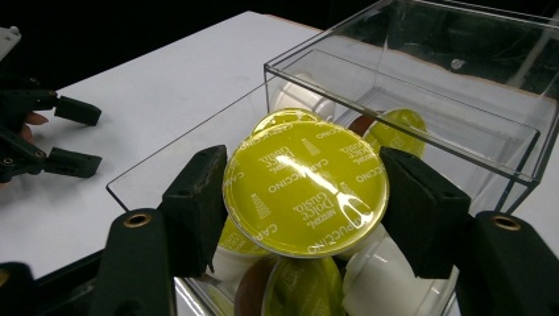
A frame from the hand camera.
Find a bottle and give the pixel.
not in frame
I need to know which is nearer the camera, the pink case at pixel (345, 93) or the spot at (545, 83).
not in frame
